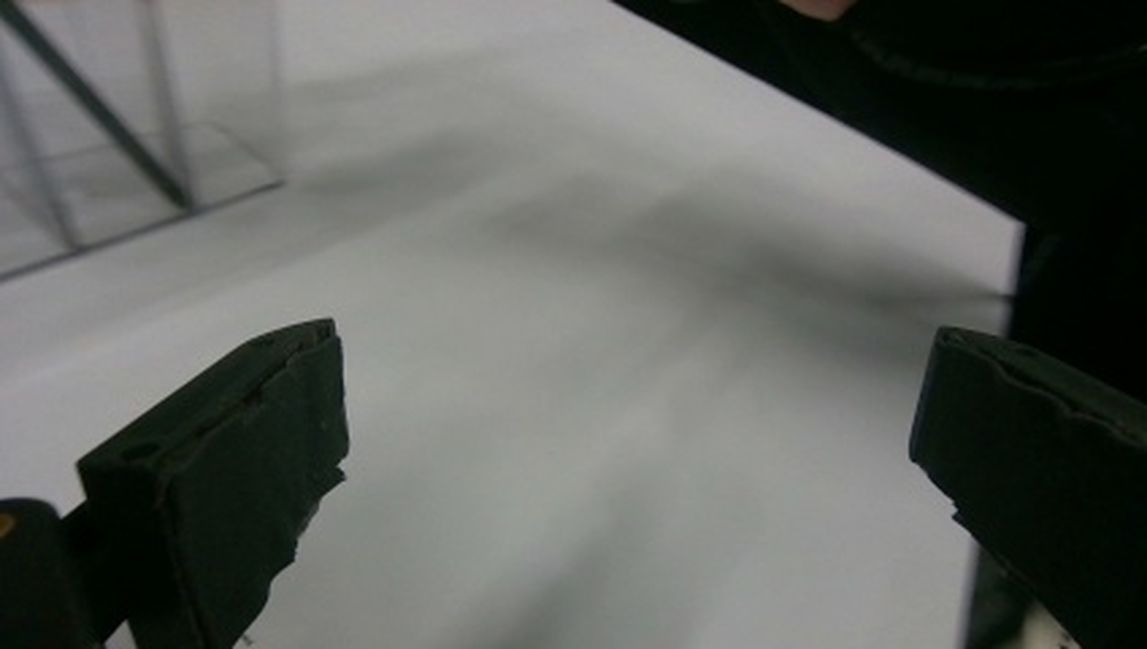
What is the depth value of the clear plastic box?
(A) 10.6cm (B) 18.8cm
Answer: B
